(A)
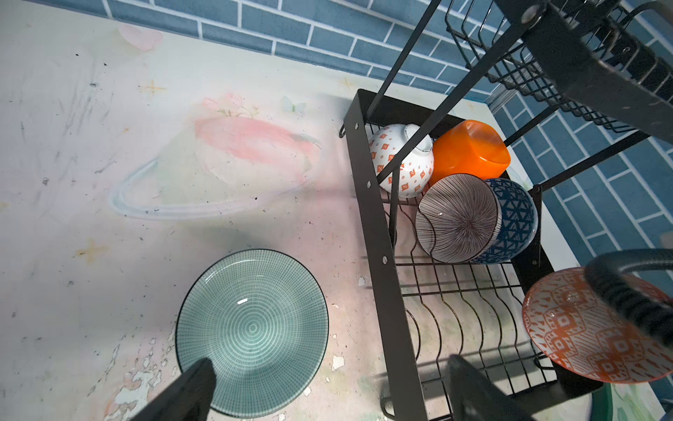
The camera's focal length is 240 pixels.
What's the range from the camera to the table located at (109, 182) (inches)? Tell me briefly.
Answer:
Maybe 10.1 inches.
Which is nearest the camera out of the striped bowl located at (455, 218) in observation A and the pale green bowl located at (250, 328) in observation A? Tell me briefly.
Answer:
the pale green bowl
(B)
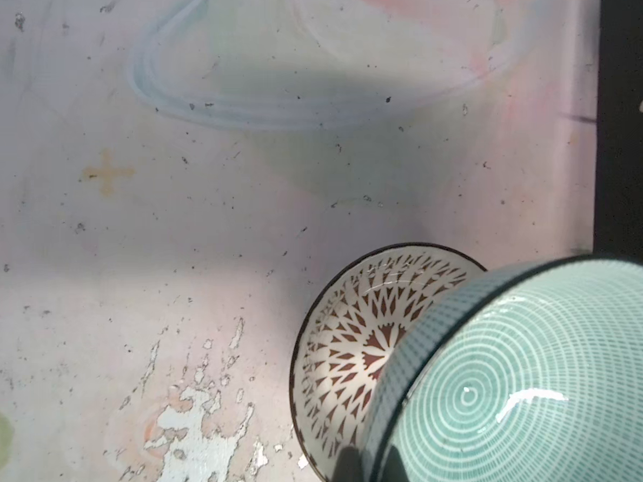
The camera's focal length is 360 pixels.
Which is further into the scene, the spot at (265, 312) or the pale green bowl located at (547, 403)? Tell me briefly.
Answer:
Looks like the spot at (265, 312).
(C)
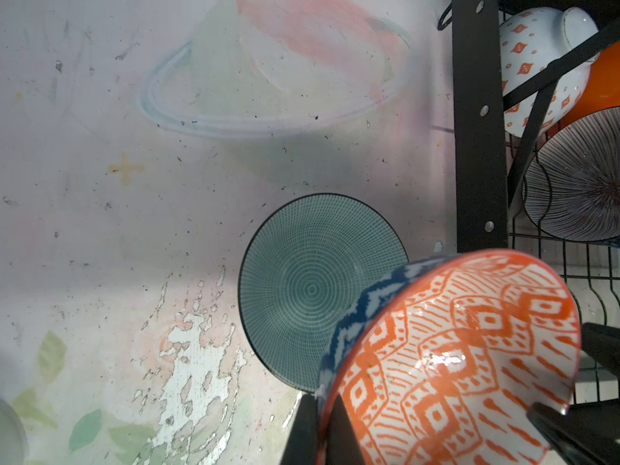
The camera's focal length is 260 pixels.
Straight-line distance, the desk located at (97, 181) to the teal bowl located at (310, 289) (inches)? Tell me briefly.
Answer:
Around 7.1 inches, point to point.
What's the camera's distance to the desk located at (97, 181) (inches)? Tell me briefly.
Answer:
8.2 inches, roughly.
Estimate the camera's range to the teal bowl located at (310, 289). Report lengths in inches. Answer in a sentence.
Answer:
I'd estimate 7.9 inches.
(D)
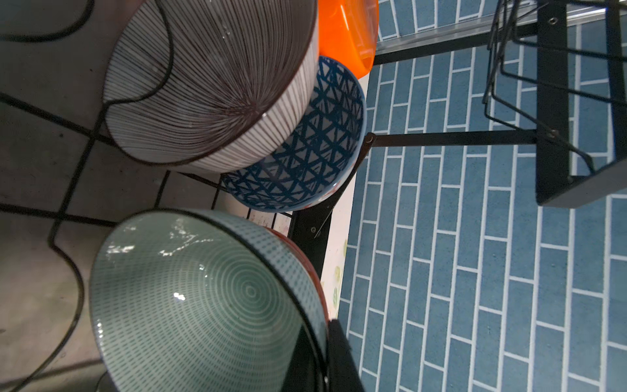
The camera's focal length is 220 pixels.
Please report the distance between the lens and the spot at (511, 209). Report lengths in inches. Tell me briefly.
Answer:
Roughly 16.3 inches.
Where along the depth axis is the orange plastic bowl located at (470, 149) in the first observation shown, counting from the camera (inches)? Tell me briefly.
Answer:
Approximately 13.6 inches.
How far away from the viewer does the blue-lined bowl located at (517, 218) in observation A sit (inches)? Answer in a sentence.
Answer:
It's 12.1 inches away.
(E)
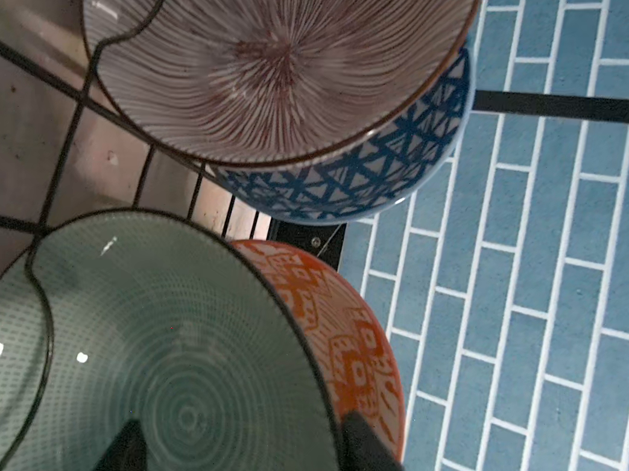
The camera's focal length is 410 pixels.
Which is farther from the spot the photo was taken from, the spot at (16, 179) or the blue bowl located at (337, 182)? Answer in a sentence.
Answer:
I think the blue bowl located at (337, 182).
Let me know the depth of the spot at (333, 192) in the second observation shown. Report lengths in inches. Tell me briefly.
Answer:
8.8 inches or so.
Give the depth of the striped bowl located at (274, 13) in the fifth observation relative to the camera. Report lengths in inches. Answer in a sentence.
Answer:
Its depth is about 5.9 inches.
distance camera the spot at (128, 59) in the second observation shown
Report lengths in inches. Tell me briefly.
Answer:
Depth: 8.7 inches.
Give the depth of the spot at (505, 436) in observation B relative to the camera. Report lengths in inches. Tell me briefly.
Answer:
5.1 inches from the camera.
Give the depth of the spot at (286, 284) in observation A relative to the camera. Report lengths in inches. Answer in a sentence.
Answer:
That's 8.8 inches.
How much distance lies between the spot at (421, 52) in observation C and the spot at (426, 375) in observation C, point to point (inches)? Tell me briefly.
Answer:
approx 12.3 inches
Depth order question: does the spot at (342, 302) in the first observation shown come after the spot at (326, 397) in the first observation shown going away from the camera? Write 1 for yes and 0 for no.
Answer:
1
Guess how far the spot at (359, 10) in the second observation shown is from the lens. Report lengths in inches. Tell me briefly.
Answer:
Maybe 9.3 inches.
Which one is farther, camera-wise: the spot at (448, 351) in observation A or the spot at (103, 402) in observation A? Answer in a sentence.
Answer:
The spot at (448, 351) in observation A is further away.
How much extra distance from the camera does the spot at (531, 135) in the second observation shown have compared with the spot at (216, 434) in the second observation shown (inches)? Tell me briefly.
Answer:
by 1.3 inches
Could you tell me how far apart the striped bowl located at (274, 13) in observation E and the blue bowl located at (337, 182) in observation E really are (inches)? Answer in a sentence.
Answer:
The distance is about 2.6 inches.
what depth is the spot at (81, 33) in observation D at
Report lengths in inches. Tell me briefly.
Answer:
4.5 inches or so.
